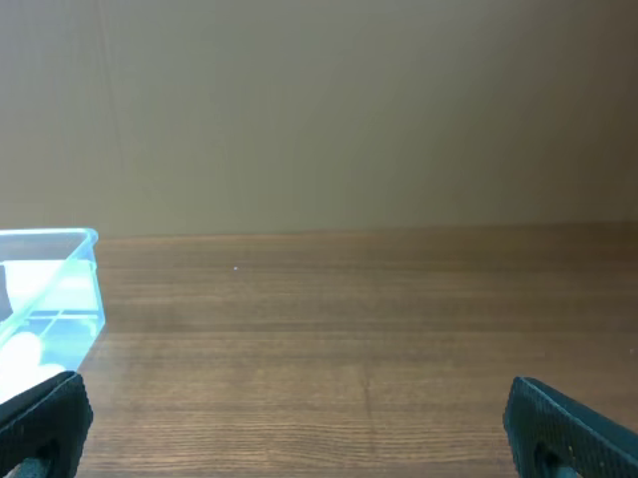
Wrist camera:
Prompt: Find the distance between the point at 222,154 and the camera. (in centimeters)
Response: 58.0 centimeters

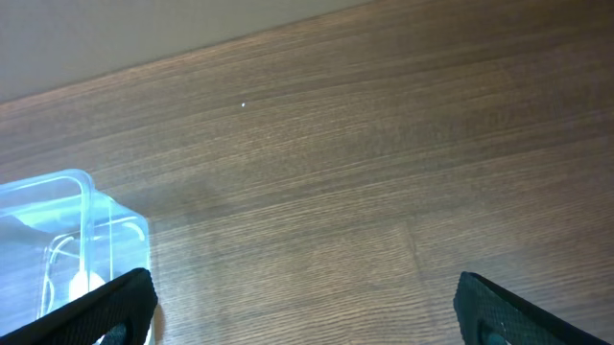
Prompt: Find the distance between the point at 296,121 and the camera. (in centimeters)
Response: 35.4 centimeters

